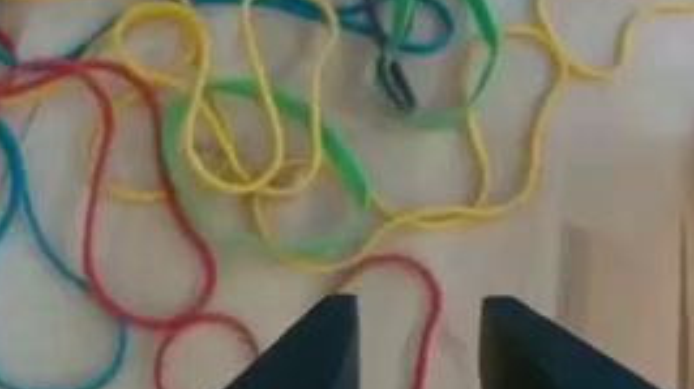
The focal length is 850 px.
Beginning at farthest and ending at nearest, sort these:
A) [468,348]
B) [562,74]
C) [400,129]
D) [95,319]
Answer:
[562,74] → [400,129] → [468,348] → [95,319]

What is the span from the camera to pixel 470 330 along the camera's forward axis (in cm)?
25.2

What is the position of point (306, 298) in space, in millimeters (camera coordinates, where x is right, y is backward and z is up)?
(-11, -242, -30)

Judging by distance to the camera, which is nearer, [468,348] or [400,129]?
[468,348]

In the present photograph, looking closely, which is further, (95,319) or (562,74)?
(562,74)

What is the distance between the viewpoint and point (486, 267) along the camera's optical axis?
10.28 inches

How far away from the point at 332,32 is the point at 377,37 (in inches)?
0.62

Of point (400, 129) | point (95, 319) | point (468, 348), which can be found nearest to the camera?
point (95, 319)

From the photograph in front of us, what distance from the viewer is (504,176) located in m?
0.276

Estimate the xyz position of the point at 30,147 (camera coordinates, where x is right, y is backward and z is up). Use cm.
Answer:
(-8.8, -23.7, 1.3)

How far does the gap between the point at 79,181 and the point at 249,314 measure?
0.196 ft

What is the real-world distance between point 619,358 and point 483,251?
0.053m

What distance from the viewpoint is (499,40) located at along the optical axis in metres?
0.295

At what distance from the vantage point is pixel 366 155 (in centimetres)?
26.5

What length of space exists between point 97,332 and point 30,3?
10.2cm

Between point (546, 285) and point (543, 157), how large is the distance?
1.76 inches

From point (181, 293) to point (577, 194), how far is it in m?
0.133

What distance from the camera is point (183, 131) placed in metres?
0.248

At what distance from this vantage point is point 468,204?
26.8 cm

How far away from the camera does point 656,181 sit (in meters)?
0.291

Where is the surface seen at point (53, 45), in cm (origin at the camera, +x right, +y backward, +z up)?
(-8.6, -25.1, 4.4)

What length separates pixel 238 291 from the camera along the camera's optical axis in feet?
0.779

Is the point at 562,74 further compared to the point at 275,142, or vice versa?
the point at 562,74
